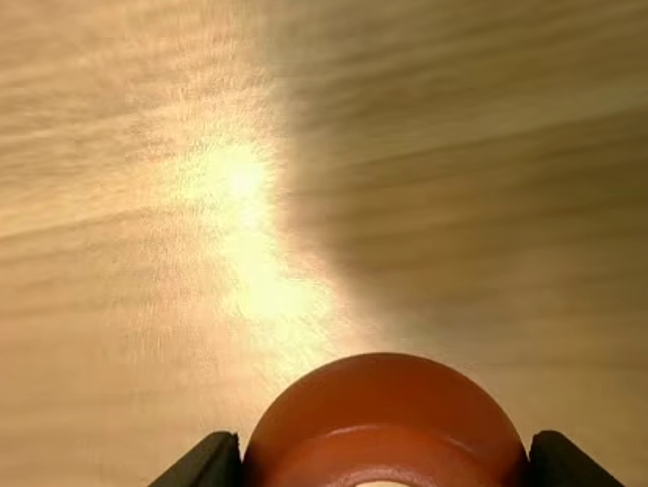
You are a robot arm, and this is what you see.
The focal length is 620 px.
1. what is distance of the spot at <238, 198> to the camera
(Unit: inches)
5.1 inches
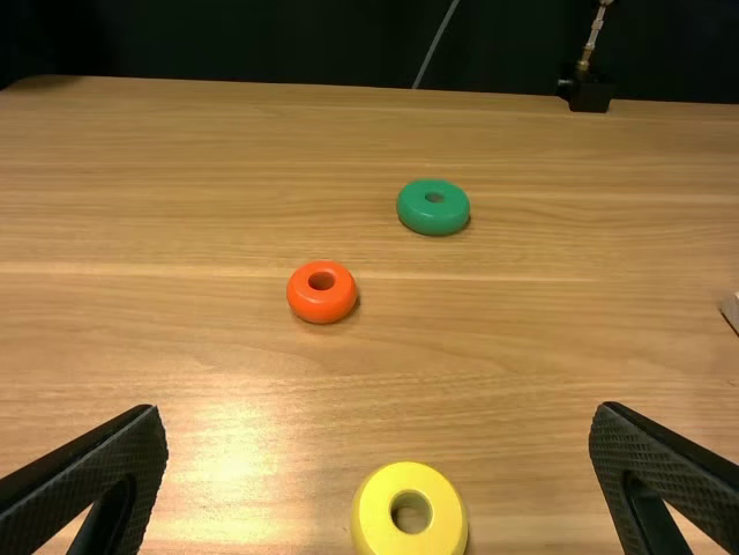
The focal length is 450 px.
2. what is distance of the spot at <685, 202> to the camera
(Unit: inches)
16.0 inches
